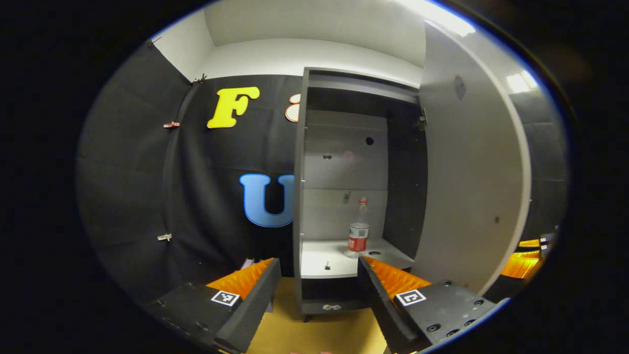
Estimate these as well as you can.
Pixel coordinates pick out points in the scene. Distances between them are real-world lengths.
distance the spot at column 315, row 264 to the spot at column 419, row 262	32 centimetres.
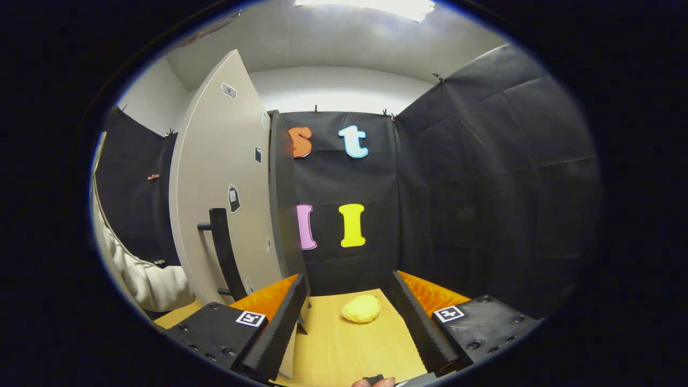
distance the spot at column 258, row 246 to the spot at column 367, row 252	79 centimetres.
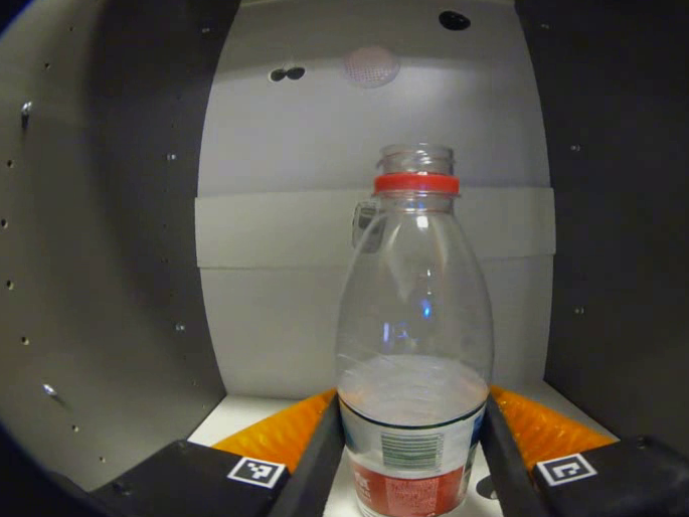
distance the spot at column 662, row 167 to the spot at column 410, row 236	18 centimetres.
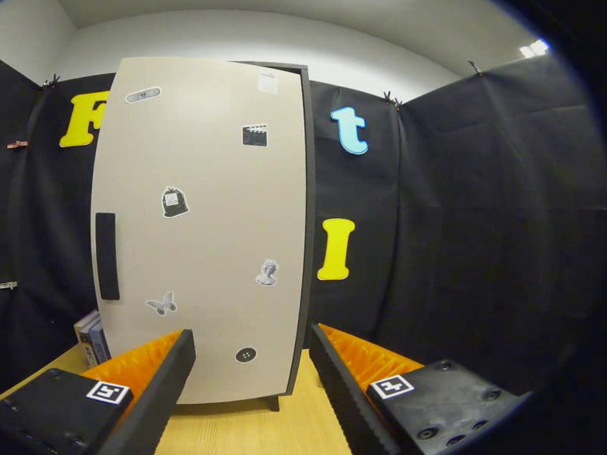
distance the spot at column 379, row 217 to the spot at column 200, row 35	133 centimetres.
